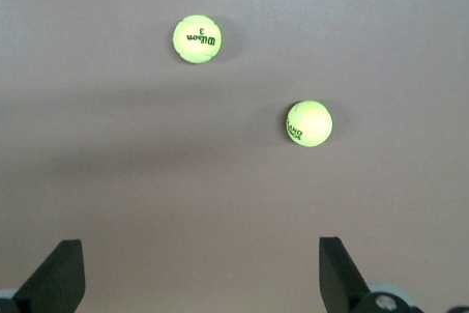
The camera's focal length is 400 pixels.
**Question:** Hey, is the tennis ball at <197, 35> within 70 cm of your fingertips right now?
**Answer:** Yes.

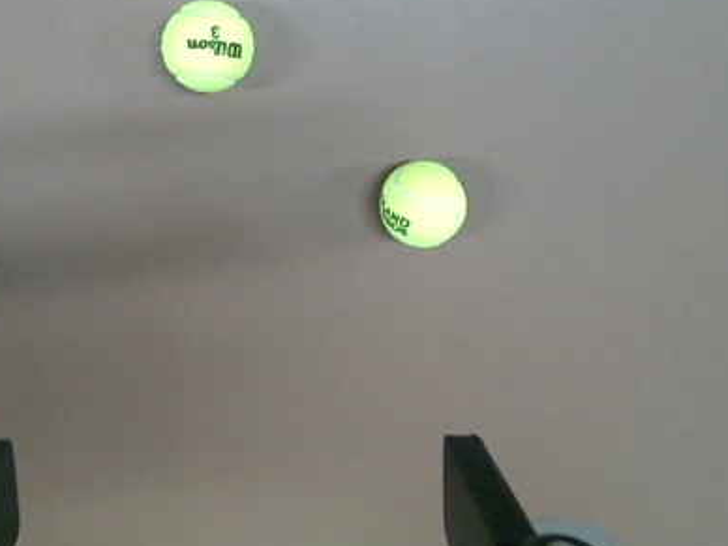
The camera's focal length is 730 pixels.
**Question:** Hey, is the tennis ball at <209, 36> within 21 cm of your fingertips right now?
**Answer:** No.

